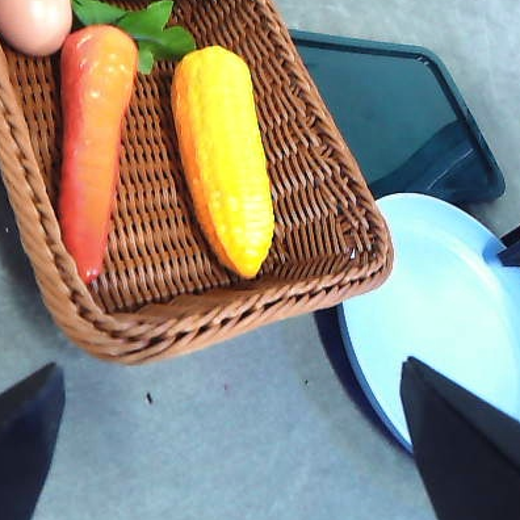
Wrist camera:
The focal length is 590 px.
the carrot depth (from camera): 30 cm
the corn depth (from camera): 31 cm
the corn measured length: 13 cm
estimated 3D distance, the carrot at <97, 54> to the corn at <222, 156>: 8 cm
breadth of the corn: 5 cm
